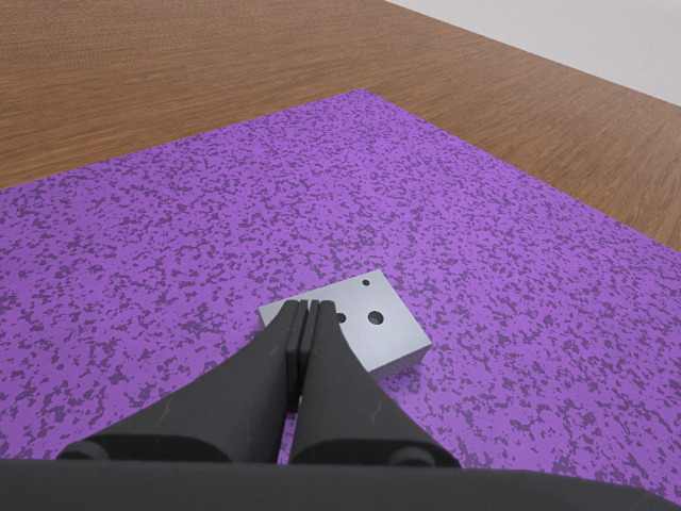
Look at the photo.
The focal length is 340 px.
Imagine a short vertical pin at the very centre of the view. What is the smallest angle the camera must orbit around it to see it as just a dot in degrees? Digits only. 43
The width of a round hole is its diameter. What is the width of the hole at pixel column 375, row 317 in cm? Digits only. 1.3
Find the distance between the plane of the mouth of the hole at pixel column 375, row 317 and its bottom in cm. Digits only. 1.0
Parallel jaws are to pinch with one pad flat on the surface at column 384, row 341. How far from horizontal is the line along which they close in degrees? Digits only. 90
